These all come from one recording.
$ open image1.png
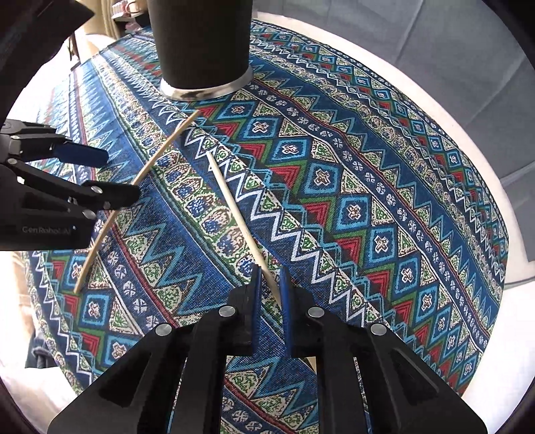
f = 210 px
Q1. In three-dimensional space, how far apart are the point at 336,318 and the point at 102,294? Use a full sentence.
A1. The estimated distance from the point at 102,294 to the point at 336,318 is 15.9cm.

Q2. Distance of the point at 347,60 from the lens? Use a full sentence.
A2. The camera sees the point at 347,60 at a depth of 25.5cm.

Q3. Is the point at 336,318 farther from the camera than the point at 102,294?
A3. No

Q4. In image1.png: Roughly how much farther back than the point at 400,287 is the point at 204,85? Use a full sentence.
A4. Measured from the camera, the point at 204,85 sits behind the point at 400,287 by 4.1cm.

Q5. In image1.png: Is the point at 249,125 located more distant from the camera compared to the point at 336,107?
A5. No

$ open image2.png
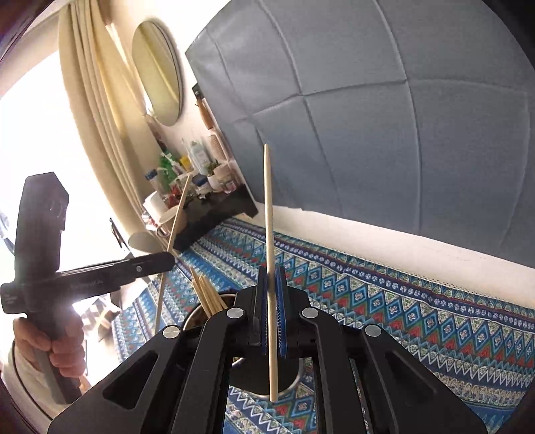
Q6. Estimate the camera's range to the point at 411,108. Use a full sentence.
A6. The camera sees the point at 411,108 at a depth of 21.8cm.

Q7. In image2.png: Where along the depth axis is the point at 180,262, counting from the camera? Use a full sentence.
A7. The range from the camera to the point at 180,262 is 63.3cm.

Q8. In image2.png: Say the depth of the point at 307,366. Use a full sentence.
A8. The distance from the camera to the point at 307,366 is 26.2cm.

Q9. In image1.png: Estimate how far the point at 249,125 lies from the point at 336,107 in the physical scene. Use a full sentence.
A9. As the crow flies, the point at 336,107 to the point at 249,125 is 10.9cm.

